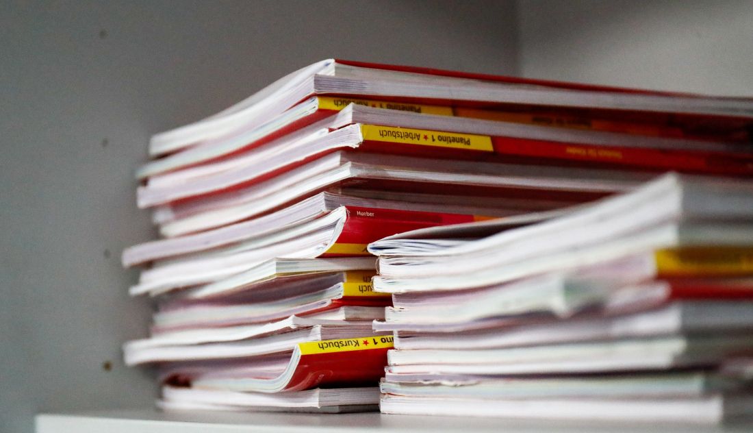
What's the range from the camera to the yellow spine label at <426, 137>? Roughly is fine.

About 55 centimeters from the camera.

